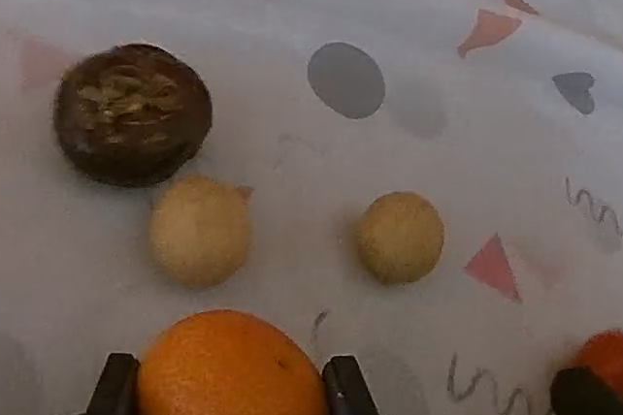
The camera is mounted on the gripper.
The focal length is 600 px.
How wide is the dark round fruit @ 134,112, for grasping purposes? 0.042 meters
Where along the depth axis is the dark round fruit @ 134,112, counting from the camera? 0.151 meters
